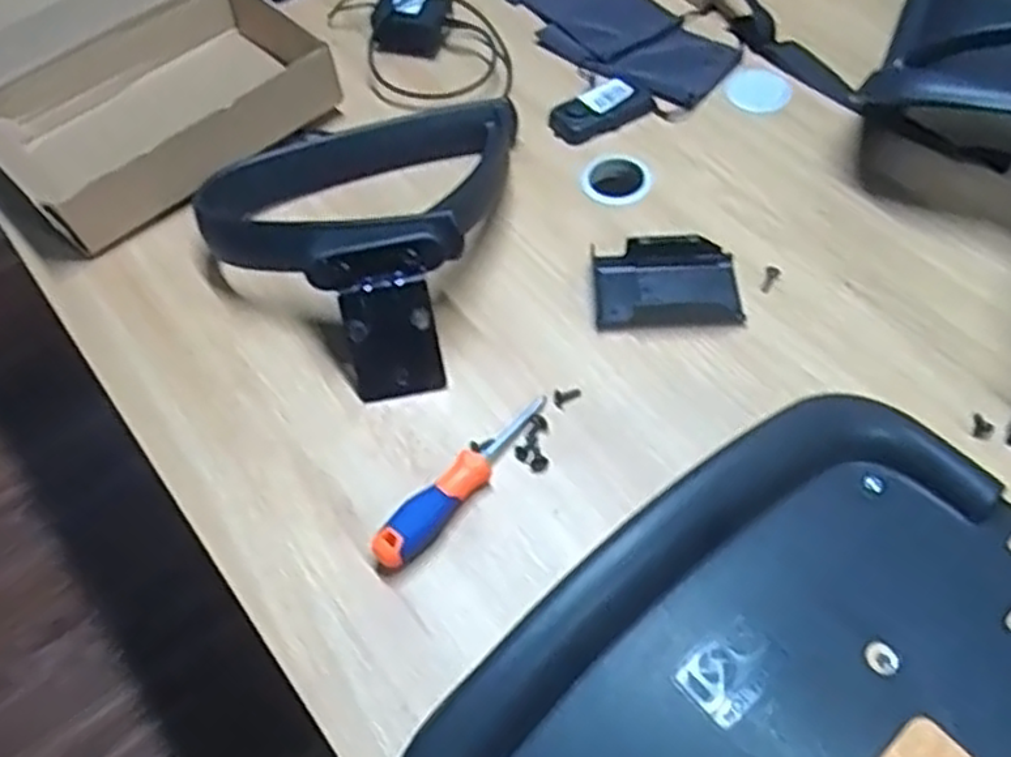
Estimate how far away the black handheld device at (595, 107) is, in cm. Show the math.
Edge pixels: (555, 136), (646, 90)
True size across the view ≈ 10.4 cm
Apparent size = √((646 - 555)² + (136 - 90)²) = 102 px
Focal length ≈ 860 px
Distance = focal length × true size / apparent size = 860 × 10.4 / 102 = 87.7 cm
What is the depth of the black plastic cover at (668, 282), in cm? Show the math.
Edge pixels: (593, 285), (736, 279)
True size across the view ≈ 12.5 cm
Apparent size = √((736 - 593)² + (285 - 279)²) = 143 px
Distance = focal length × true size / apparent size = 860 × 12.5 / 143 = 75.2 cm
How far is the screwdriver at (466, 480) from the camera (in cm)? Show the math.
Edge pixels: (377, 564), (545, 396)
True size across the view ≈ 18.0 cm
Apparent size = √((545 - 377)² + (564 - 396)²) = 238 px
Distance = focal length × true size / apparent size = 860 × 18.0 / 238 = 65.0 cm
